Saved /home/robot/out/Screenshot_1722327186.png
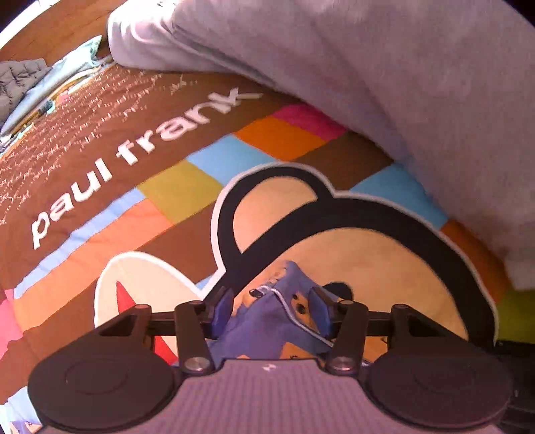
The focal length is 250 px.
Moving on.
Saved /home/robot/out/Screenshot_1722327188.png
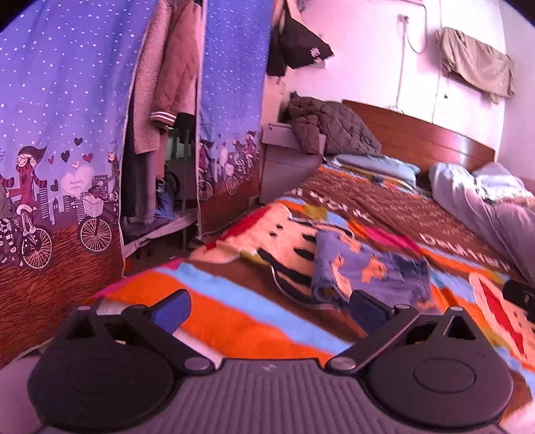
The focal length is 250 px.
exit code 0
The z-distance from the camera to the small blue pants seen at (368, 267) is 370 mm.
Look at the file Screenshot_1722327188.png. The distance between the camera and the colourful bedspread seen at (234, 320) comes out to 193 mm.
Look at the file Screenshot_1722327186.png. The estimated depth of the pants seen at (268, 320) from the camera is 154 mm.
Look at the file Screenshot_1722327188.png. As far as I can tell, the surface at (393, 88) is 1674 mm from the camera.
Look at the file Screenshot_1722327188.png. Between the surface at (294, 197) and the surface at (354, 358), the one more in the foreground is the surface at (354, 358).
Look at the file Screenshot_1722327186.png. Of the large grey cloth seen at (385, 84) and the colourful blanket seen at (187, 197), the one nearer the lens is the large grey cloth.
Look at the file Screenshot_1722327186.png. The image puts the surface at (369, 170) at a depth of 219 mm.
